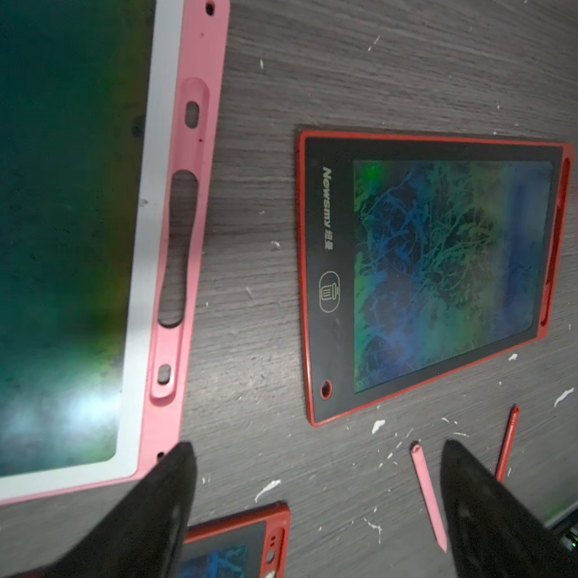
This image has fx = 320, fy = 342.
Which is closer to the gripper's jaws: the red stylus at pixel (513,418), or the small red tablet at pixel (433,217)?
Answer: the small red tablet
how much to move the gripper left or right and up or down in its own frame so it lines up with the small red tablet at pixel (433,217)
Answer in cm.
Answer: right 7.3cm; up 3.4cm
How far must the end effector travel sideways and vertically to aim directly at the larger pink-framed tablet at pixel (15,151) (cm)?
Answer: left 9.2cm; up 7.6cm
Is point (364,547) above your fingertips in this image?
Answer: no
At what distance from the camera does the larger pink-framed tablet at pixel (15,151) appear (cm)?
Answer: about 10.2cm
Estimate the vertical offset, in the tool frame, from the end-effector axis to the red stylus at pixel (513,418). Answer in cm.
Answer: down 13.6cm
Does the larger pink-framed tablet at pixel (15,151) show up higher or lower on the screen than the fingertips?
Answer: higher
